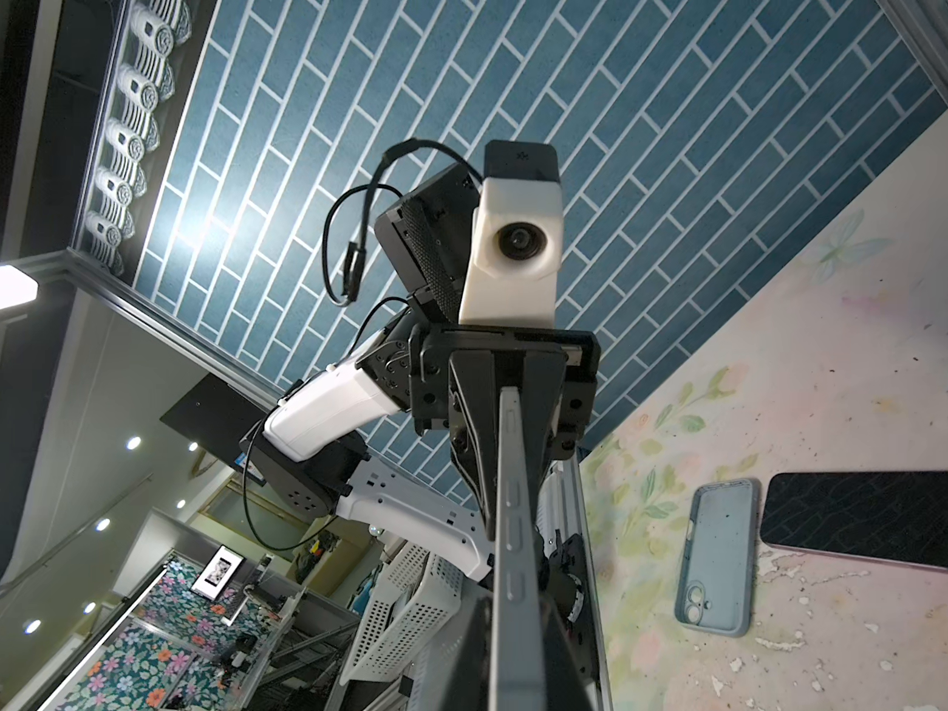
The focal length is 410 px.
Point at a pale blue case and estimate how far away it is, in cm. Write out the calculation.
Pixel: (715, 586)
Endpoints: (710, 631), (723, 482)
Span in the image = sqrt((723 - 710)**2 + (631 - 482)**2) = 150 px
Physical span ~ 14.9 cm
Distance from the camera = focal length * physical span / span in the image = 410 * 14.9 / 150 = 40.7 cm
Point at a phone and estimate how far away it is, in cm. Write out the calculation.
Pixel: (905, 518)
Endpoints: (868, 558), (880, 472)
Span in the image = sqrt((880 - 868)**2 + (558 - 472)**2) = 87 px
Physical span ~ 6.9 cm
Distance from the camera = focal length * physical span / span in the image = 410 * 6.9 / 87 = 32.5 cm
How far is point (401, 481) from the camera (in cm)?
49.4
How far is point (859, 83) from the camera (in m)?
0.552
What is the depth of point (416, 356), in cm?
20.1
